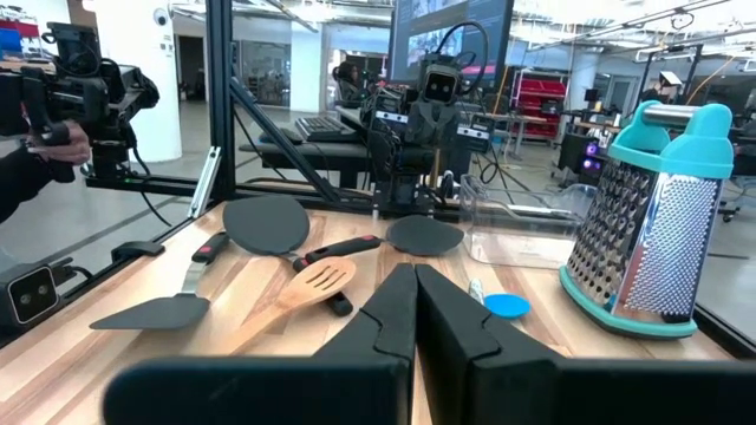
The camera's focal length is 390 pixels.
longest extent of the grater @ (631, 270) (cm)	25.8
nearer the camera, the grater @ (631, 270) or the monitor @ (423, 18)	grater
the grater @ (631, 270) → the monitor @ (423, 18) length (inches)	41.8
